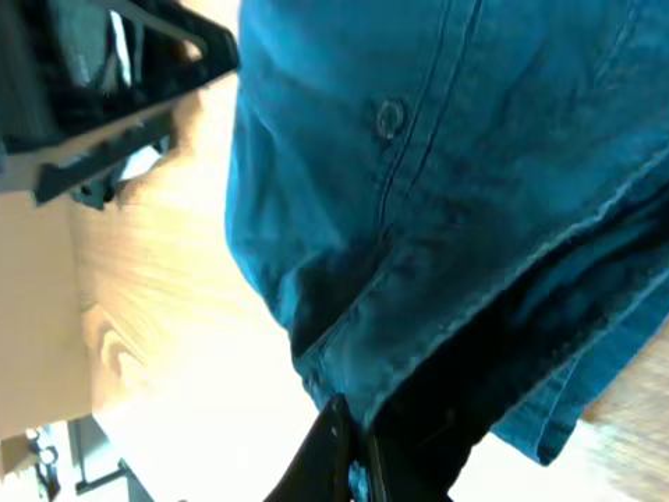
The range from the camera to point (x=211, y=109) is 368mm.
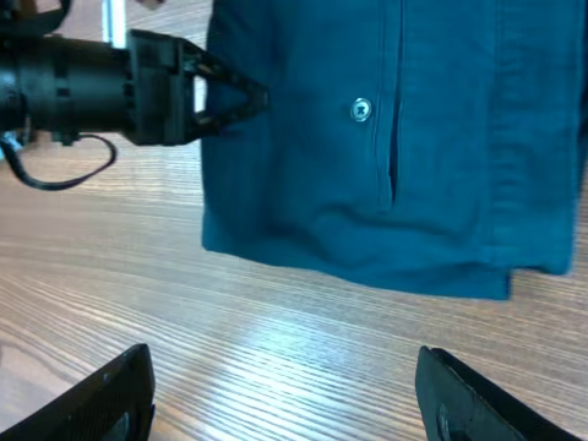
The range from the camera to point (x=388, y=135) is 277mm.
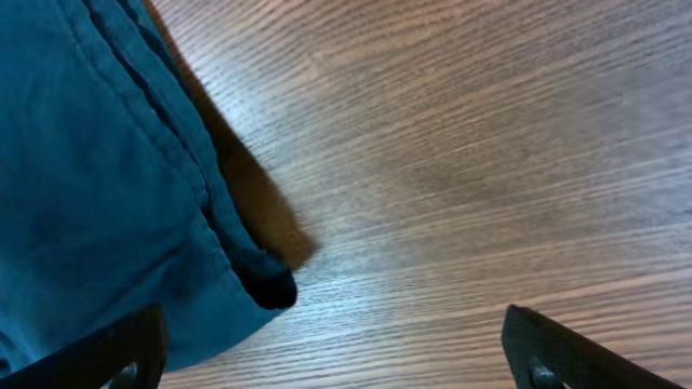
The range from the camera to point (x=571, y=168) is 130mm.
